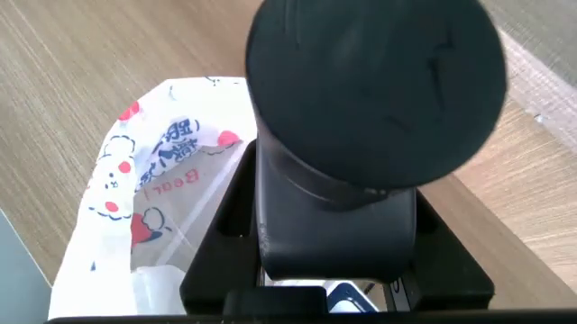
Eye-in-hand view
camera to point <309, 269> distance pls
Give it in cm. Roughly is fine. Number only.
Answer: 7
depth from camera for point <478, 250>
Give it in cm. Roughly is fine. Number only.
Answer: 38
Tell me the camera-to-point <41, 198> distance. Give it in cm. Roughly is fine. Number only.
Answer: 30
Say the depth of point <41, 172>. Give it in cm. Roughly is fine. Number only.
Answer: 31
